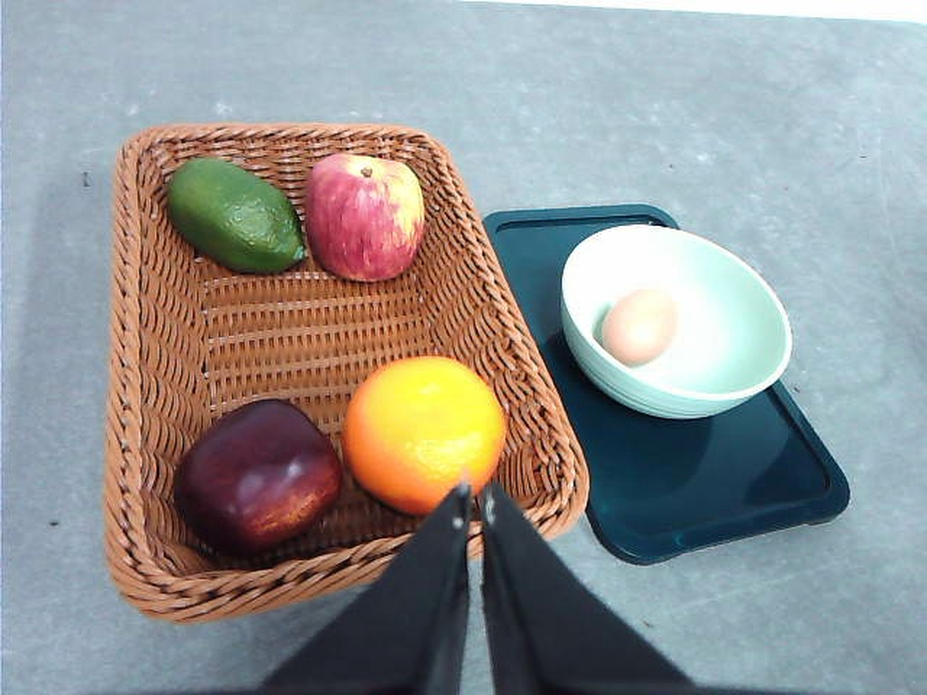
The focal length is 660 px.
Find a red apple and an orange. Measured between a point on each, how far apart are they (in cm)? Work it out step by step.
Red apple: pixel (365, 209), depth: about 36.5 cm
Orange: pixel (423, 430), depth: about 28.7 cm
Difference in the image plane: about 12.0 cm
Depth difference = 36.5 - 28.7 = 7.8 cm
Straight-line distance = sqrt(difference in the image plane^2 + depth difference^2) = sqrt(12.0^2 + 7.8^2) = 14.3 cm
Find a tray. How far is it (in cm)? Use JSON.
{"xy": [681, 485], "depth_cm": 37.7}
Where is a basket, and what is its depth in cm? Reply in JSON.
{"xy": [210, 339], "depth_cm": 36.9}
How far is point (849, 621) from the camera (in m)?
0.346
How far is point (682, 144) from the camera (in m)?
0.615
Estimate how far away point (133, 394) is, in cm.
28.1
